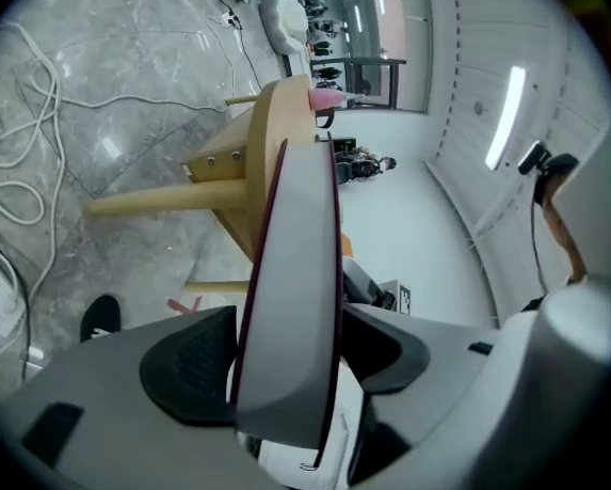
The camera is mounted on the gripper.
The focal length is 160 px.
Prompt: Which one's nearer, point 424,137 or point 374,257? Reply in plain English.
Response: It looks like point 374,257 is nearer.

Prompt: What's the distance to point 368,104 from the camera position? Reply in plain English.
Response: I'd estimate 2.39 m.

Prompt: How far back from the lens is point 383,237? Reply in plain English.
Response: About 2.13 m.

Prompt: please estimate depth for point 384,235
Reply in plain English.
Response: Roughly 2.15 m from the viewpoint.

